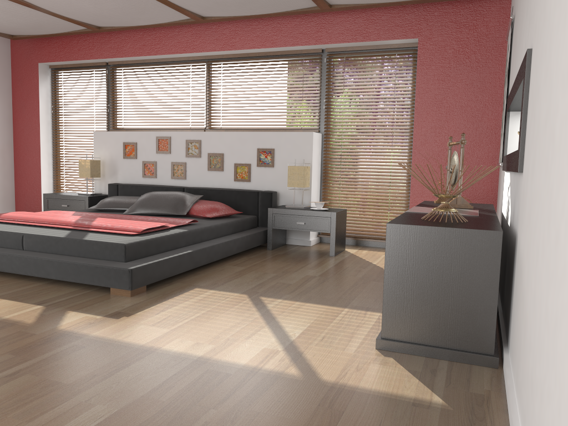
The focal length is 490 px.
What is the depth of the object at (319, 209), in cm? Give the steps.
Endpoints: (309, 208), (328, 209)
Real size ≈ 18.5 cm
Apparent size = √((328 - 309)² + (209 - 208)²) = 19 px
Depth = focal length · real size / apparent size = 490 · 18.5 / 19 = 477.1 cm
